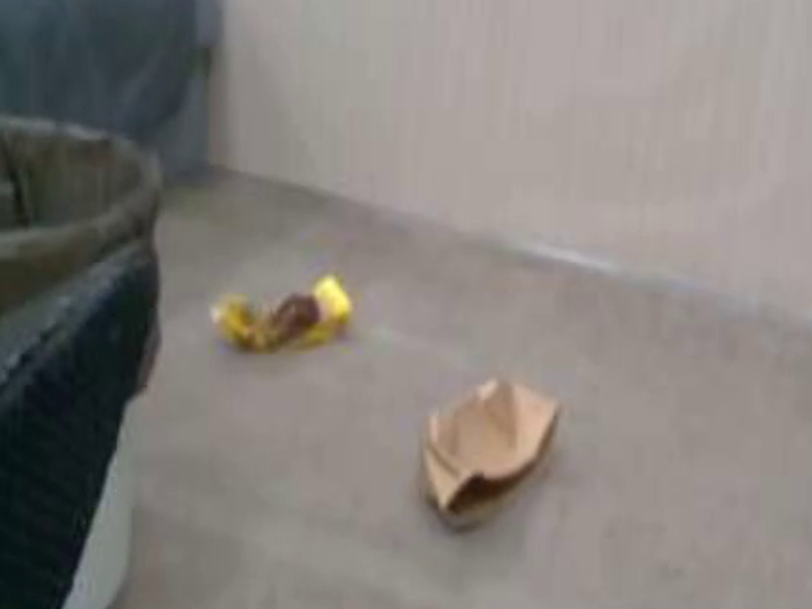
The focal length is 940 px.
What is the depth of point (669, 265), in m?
1.600
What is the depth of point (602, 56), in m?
1.550
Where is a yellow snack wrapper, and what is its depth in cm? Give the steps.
Pixel: (303, 320)
Edge pixels: (219, 332), (351, 304)
Span in the image = √((351 - 219)² + (332 - 304)²) = 135 px
Real span ≈ 17.3 cm
Distance from the camera = focal length · real span / span in the image = 940 · 17.3 / 135 = 120.5 cm
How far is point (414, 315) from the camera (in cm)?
130.8
